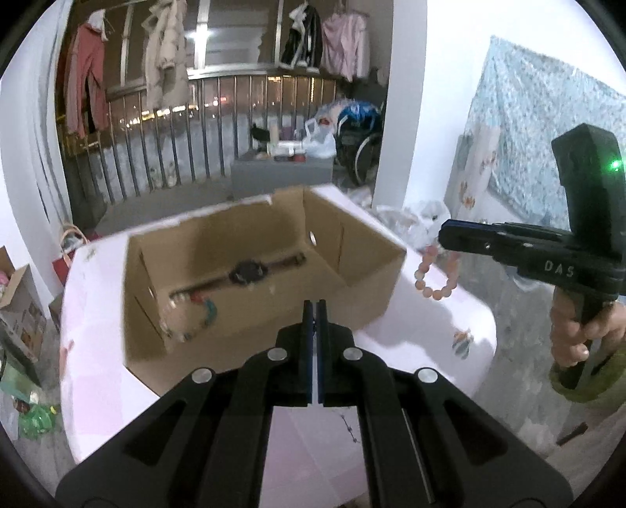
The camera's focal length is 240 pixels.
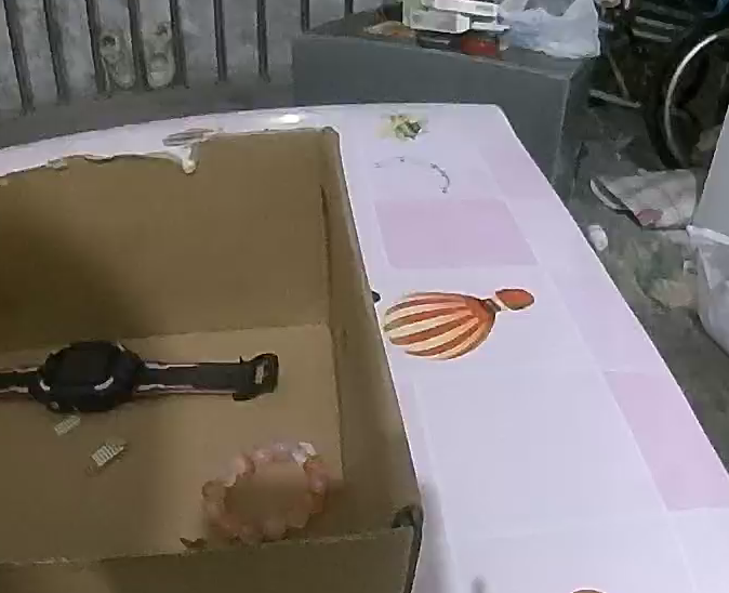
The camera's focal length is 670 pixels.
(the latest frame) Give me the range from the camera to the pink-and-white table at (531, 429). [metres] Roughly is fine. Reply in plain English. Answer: That's 0.30 m.
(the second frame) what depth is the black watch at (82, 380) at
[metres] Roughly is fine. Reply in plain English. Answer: That's 0.30 m.
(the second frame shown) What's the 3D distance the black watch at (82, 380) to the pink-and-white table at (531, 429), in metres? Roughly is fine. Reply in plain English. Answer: It's about 0.22 m.
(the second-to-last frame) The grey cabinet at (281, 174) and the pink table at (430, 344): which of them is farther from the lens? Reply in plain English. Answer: The grey cabinet, I'd say.
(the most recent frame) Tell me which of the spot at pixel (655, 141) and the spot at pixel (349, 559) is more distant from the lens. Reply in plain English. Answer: The spot at pixel (655, 141) is the more distant one.
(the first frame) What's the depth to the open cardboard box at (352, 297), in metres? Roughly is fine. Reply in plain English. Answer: The camera is 0.23 m from the open cardboard box at (352, 297).
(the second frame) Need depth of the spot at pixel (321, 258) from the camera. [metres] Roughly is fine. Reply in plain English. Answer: It's 0.34 m away.
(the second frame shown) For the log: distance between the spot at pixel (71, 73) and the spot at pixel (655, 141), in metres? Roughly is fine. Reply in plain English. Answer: About 1.92 m.
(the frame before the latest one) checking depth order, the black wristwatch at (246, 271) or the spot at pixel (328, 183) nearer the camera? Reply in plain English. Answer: The nearer one is the black wristwatch at (246, 271).
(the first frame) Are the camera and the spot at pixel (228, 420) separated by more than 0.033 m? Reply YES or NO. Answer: YES
